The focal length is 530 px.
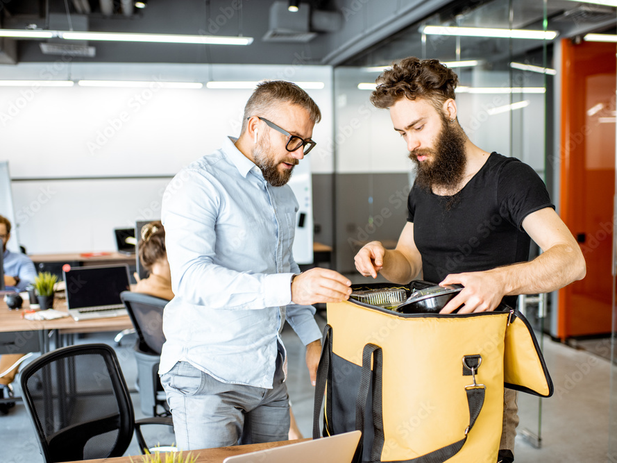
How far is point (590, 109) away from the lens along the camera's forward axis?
5225 millimetres

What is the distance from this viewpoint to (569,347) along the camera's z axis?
5.39 metres

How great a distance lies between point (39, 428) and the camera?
167cm

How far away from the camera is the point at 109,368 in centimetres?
196

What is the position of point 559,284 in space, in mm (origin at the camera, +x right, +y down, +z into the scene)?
(605, 129, 1285)

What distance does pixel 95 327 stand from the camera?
3432 millimetres

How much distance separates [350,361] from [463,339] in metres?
0.27

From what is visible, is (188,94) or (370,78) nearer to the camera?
(370,78)

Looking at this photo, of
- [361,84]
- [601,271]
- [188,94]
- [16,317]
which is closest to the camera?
[16,317]

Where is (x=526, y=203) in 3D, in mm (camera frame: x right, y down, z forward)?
(597, -76, 1457)

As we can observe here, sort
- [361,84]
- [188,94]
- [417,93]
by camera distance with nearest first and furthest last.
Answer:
[417,93] → [361,84] → [188,94]

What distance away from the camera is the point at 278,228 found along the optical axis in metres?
1.72

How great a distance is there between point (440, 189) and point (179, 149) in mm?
6332

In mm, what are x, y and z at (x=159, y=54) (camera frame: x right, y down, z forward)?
(-2069, -2454, 7383)

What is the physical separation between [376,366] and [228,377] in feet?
1.96

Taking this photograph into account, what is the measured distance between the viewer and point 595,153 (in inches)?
208

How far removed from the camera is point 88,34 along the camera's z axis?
5633 mm

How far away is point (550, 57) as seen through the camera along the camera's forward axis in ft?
17.7

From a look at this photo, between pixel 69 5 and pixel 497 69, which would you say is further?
pixel 69 5

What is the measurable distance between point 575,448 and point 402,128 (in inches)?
106

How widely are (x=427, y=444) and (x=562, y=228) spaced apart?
678 mm

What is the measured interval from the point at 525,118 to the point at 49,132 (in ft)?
20.0
